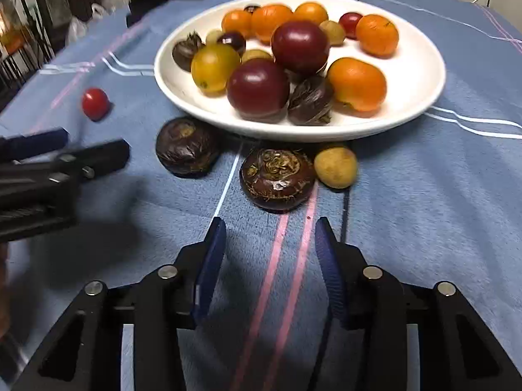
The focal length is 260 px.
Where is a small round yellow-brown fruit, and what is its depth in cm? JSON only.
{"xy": [335, 163], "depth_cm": 13.2}
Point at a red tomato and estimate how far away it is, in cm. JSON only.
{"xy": [94, 100], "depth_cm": 19.5}
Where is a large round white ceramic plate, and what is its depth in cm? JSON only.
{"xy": [416, 70], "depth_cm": 19.0}
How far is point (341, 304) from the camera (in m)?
0.071
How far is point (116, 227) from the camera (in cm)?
13.8
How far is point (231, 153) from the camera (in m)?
0.168
